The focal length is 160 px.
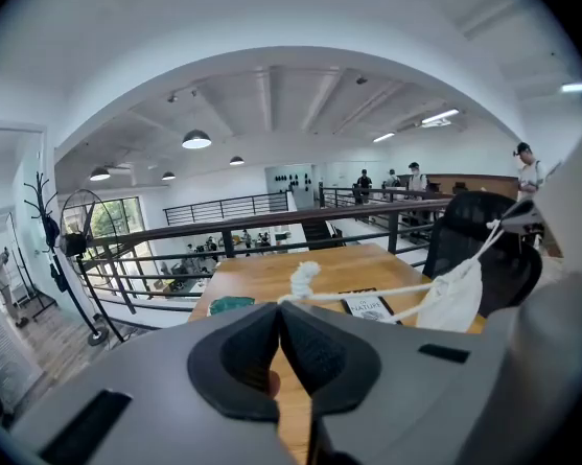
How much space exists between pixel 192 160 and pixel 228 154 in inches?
62.37

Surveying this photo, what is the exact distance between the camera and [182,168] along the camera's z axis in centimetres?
558.7

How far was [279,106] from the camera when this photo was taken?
4042mm

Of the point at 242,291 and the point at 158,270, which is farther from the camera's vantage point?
the point at 158,270

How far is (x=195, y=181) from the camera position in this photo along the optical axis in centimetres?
599.8

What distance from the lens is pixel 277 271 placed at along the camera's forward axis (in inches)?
30.56

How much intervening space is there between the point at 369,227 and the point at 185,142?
4.31 metres

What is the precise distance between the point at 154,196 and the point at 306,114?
23.986ft

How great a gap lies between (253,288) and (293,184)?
6.78 m

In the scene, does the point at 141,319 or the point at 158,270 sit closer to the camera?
the point at 141,319

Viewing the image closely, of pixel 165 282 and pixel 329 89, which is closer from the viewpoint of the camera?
pixel 329 89

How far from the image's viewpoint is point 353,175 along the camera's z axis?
22.892ft

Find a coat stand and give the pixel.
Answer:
(44, 211)

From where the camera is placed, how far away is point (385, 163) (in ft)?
22.06

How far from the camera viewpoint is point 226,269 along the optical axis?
81.0 cm

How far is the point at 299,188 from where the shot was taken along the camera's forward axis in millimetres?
7081

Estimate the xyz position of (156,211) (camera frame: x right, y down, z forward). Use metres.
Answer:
(-6.118, -0.921, 5.691)

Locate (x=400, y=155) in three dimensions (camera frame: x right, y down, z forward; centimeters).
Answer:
(481.7, -329.0, 571.7)
